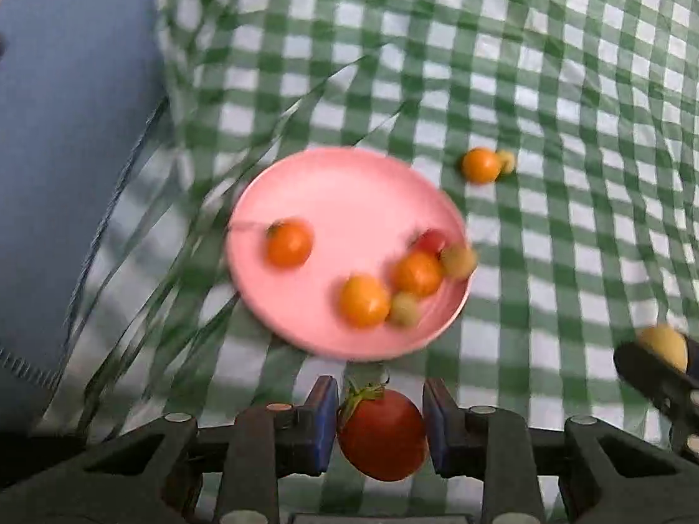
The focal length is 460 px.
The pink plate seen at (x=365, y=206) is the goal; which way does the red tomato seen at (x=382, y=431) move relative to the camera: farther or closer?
Farther.

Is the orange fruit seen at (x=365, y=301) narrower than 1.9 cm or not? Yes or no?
No.

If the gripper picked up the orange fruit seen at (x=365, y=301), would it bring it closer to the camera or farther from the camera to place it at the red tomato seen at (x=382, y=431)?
Closer.

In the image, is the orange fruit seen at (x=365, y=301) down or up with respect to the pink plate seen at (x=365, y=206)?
Down.

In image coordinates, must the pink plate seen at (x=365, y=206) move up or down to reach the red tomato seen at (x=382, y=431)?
Down.

